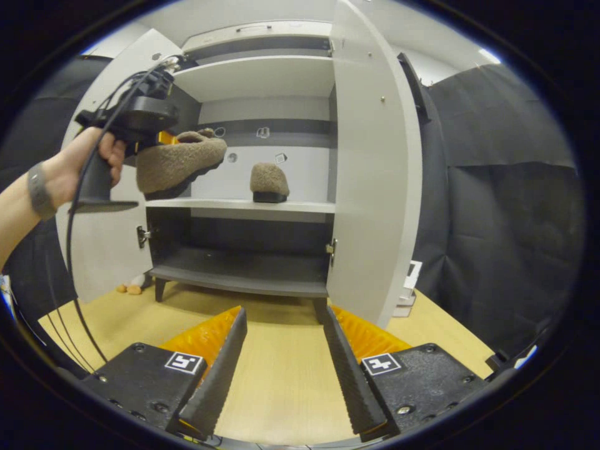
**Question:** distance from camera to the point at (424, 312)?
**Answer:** Close to 461 mm.

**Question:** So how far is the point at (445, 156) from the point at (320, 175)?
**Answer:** Estimated: 800 mm.

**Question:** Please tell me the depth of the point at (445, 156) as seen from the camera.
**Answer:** About 816 mm.

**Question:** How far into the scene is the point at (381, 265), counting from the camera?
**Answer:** About 177 mm.

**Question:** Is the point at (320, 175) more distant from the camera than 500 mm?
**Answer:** yes

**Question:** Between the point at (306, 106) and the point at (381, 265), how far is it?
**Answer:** 663 mm

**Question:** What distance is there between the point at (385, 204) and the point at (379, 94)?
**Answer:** About 134 mm apart.

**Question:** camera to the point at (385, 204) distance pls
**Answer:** It's 176 mm away.

